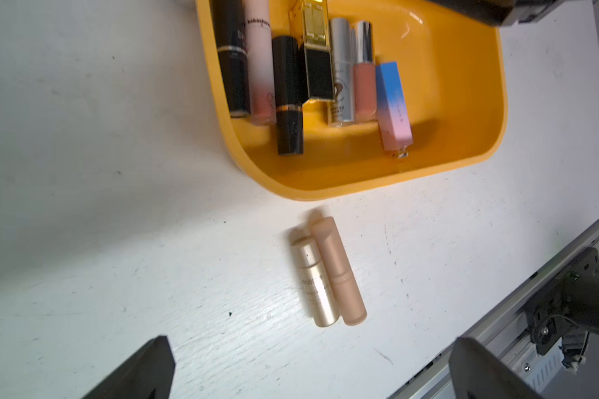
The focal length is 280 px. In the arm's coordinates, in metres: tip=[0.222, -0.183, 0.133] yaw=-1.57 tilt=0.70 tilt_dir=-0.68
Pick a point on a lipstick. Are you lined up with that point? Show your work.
Lipstick: at (227, 2)
Where the gripper would land if it went straight down: (240, 275)
Error right in the picture ≈ -0.016 m
Error up in the picture ≈ 0.172 m
Picture right, in the arm's axes = (cos(yaw), sin(yaw)) = (cos(-1.57), sin(-1.57)) = (0.001, -1.000)
Picture up, in the arm's axes = (-sin(yaw), cos(yaw)) = (1.000, 0.001)
Move = error right × picture right + error up × picture up = -0.016 × (0.001, -1.000) + 0.172 × (1.000, 0.001) = (0.172, 0.016) m
Goal = tip + move = (0.222, -0.183) + (0.172, 0.016) = (0.394, -0.167) m
Length of the move = √(0.172² + 0.016²) = 0.173 m
Lined up (within 0.02 m)? 0.173 ≥ 0.02, so no
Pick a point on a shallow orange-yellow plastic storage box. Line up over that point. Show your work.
Shallow orange-yellow plastic storage box: at (443, 47)
Where the gripper would land if it went straight down: (240, 275)
Error right in the picture ≈ 0.194 m
Error up in the picture ≈ 0.198 m
Picture right, in the arm's axes = (cos(yaw), sin(yaw)) = (cos(-1.57), sin(-1.57)) = (0.001, -1.000)
Picture up, in the arm's axes = (-sin(yaw), cos(yaw)) = (1.000, 0.001)
Move = error right × picture right + error up × picture up = 0.194 × (0.001, -1.000) + 0.198 × (1.000, 0.001) = (0.198, -0.194) m
Goal = tip + move = (0.222, -0.183) + (0.198, -0.194) = (0.420, -0.377) m
Length of the move = √(0.198² + (-0.194)²) = 0.277 m
Lined up already (within 0.02 m)? 0.277 ≥ 0.02, so no
